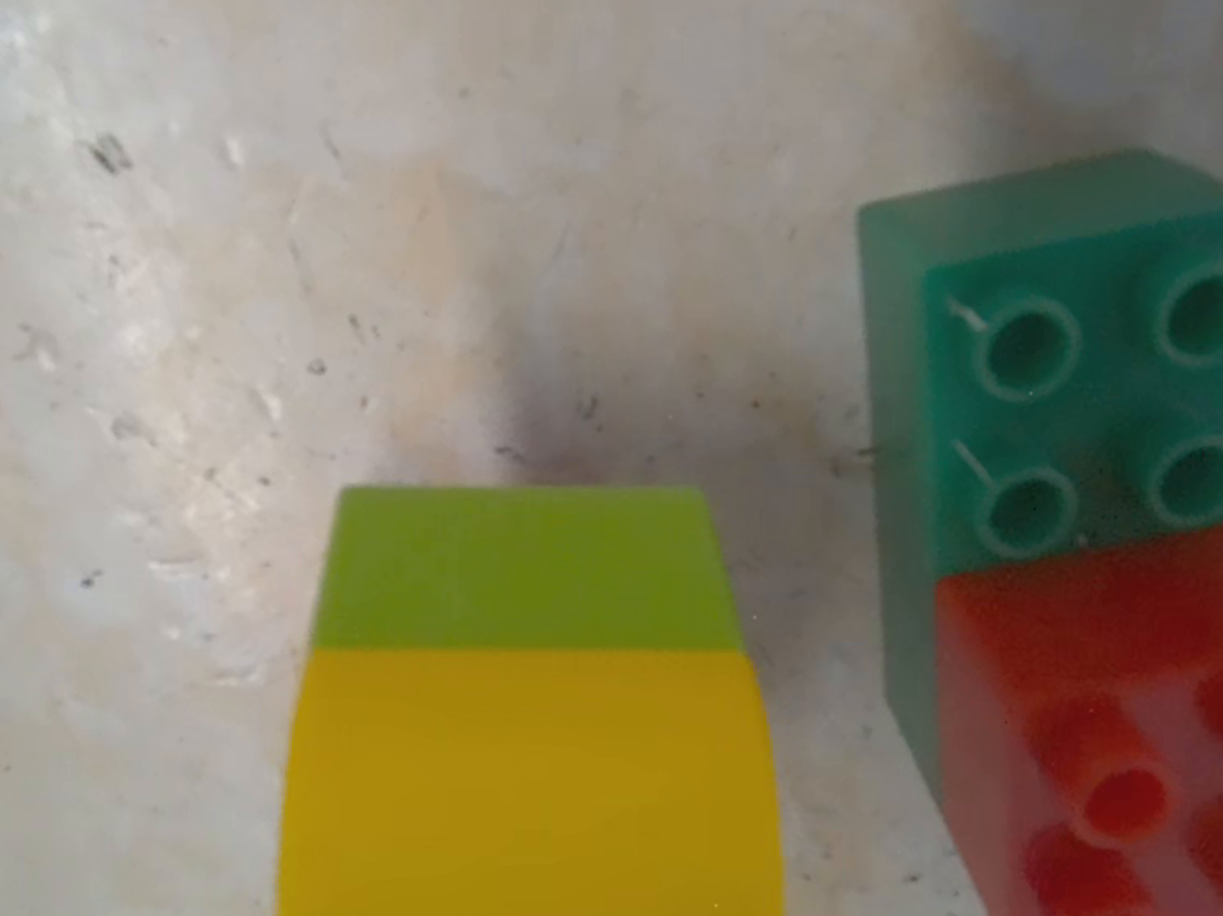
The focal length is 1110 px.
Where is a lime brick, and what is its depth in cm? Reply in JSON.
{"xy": [520, 570], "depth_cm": 8.7}
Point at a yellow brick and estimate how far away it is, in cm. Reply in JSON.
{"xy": [520, 832], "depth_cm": 7.2}
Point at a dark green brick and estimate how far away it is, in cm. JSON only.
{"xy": [1088, 336], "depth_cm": 10.6}
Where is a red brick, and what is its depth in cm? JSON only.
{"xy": [1144, 748], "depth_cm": 9.7}
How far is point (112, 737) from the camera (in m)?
0.144
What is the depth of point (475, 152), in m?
0.116
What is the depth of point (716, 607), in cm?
8.4
